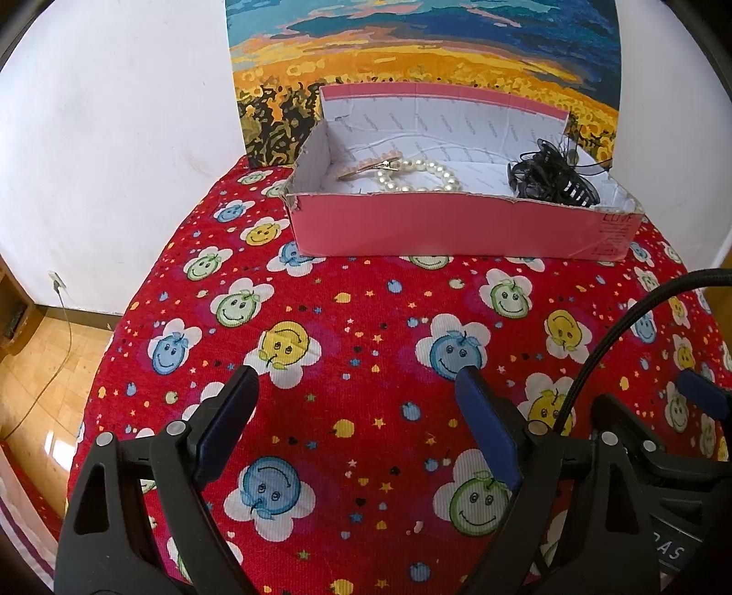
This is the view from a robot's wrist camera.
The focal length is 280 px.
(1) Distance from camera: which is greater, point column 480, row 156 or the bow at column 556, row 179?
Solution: Point column 480, row 156
